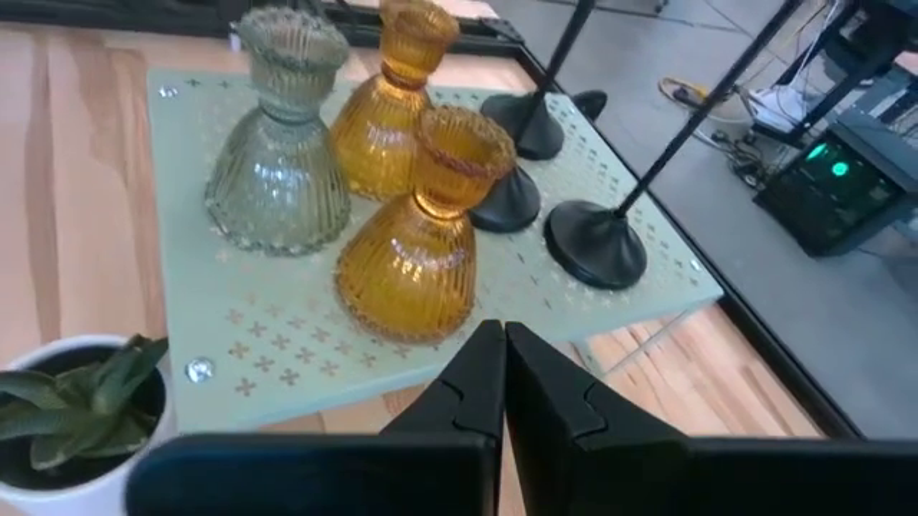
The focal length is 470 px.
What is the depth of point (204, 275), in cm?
19.7
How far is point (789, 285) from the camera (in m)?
2.319
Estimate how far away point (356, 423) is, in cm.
31.5
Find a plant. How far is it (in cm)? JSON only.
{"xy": [72, 410], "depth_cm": 19.8}
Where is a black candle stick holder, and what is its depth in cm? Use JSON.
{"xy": [505, 214], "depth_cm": 26.9}
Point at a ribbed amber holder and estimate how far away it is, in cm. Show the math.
Location: (406, 263)
Endpoints: (380, 333), (488, 119)
Size in pixels = √((488 − 380)² + (333 − 119)²) = 240 px
True size ≈ 10.1 cm
Distance from the camera = focal length × true size ÷ size in pixels = 470 × 10.1 ÷ 240 = 19.8 cm
